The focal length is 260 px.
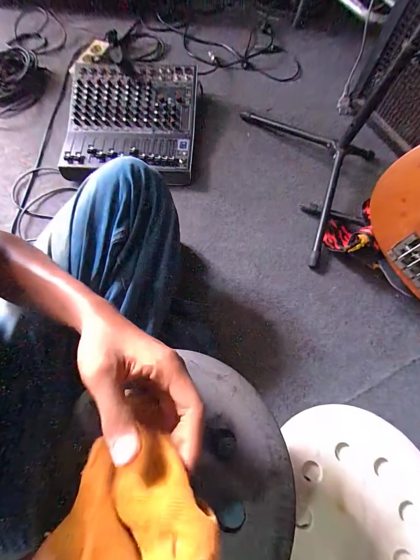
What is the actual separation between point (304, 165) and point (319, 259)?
11.13 inches

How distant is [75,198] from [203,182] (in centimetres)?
35.2

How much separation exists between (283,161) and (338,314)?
0.443 meters

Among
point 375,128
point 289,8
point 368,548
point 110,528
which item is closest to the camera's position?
point 110,528

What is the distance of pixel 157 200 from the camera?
0.402 metres

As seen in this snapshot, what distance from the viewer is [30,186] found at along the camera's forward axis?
67.9cm

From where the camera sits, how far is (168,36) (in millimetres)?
850

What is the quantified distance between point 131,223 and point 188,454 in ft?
1.023

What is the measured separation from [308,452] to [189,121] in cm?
79.0

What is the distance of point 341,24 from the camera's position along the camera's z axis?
2.129ft

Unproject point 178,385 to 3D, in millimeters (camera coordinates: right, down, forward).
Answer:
(-24, 83, 203)

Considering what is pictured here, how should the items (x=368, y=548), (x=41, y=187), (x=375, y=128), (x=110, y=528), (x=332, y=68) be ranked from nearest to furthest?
(x=110, y=528) → (x=368, y=548) → (x=375, y=128) → (x=41, y=187) → (x=332, y=68)

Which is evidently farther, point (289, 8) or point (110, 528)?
point (289, 8)

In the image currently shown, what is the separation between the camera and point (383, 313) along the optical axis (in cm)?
55.1

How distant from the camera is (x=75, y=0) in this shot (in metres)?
0.840

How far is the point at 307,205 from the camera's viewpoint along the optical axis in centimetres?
63.6

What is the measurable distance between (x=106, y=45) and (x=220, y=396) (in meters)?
0.950

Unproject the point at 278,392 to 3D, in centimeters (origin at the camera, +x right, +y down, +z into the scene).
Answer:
(13.7, 22.4, 50.9)

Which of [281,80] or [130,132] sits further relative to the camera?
[281,80]

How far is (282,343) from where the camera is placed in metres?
0.542

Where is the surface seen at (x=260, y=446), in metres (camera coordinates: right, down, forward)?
(0.062, 0.202, 0.312)

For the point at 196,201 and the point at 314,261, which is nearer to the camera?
the point at 314,261

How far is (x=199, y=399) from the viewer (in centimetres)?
20.1
